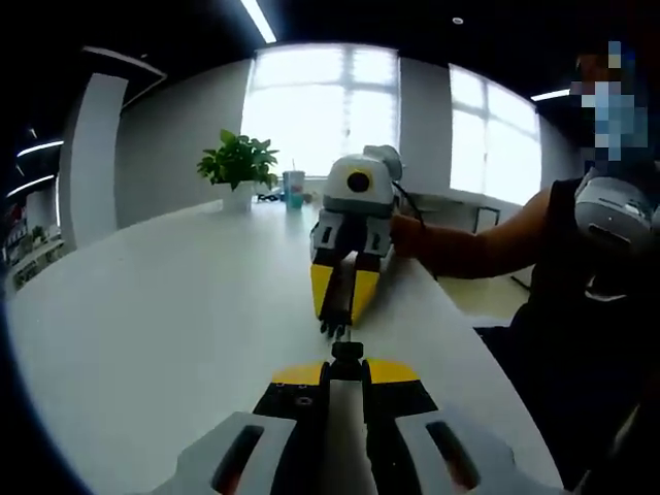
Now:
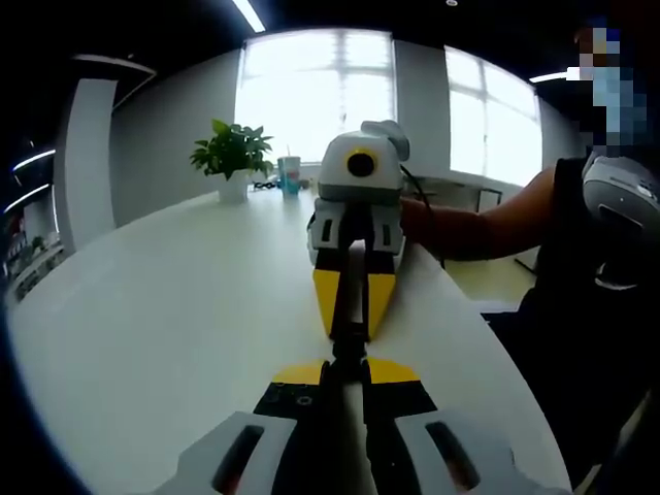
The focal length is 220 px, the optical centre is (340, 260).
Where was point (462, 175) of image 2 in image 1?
[461, 193]
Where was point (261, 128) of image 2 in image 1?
[268, 141]
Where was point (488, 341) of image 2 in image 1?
[470, 345]
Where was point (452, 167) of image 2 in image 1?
[451, 185]
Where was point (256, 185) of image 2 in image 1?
[259, 196]
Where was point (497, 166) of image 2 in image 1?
[496, 184]
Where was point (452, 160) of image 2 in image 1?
[452, 178]
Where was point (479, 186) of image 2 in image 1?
[477, 204]
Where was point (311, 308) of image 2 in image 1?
[310, 311]
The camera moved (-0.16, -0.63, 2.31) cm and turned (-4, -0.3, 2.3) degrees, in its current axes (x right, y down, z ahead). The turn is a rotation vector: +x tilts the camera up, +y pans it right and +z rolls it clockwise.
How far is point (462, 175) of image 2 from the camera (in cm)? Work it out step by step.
In image 1: (461, 193)
Lens distortion: too large to triangulate
Depth ≈ 215.6 cm
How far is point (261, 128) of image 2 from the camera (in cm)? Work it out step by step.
In image 1: (268, 141)
Lens distortion: too large to triangulate
Depth ≈ 72.3 cm
